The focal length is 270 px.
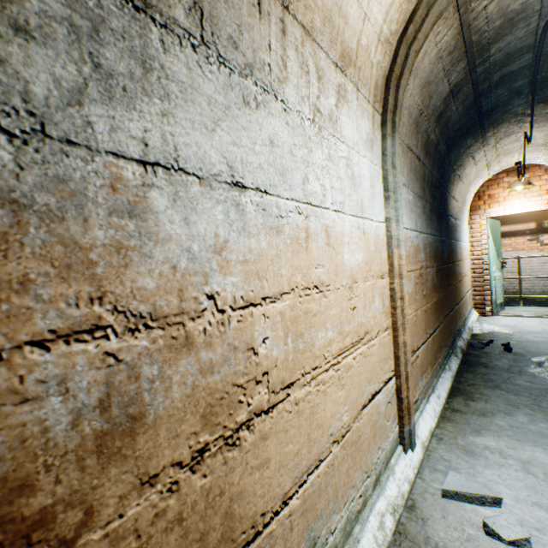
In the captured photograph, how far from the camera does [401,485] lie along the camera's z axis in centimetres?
157

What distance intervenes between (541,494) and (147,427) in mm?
2203

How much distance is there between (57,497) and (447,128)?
380 centimetres

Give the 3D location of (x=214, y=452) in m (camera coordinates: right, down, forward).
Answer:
(-0.15, 0.44, 0.68)

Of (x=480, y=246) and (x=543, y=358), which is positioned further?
(x=480, y=246)

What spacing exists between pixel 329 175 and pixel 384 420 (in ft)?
4.57

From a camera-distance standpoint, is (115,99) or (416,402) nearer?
(115,99)

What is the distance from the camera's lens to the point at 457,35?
1.96 m

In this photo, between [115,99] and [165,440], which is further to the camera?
[165,440]

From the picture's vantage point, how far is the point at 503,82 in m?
2.74

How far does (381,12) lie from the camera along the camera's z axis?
4.71 ft

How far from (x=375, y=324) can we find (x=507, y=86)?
3141 mm

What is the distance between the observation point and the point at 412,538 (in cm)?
134

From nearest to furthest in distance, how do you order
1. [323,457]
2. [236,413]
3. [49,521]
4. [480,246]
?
1. [49,521]
2. [236,413]
3. [323,457]
4. [480,246]

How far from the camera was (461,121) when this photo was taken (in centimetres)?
304

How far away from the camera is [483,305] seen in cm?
595

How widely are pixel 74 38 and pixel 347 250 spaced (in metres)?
1.12

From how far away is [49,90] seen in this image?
46 cm

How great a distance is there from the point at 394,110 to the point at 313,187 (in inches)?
44.6

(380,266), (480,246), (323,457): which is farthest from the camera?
(480,246)

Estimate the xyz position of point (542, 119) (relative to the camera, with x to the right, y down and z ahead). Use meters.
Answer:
(3.51, -2.02, 3.58)

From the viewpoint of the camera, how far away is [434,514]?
1.46 m

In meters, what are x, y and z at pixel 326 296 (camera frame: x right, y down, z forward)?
(0.22, 0.09, 1.14)
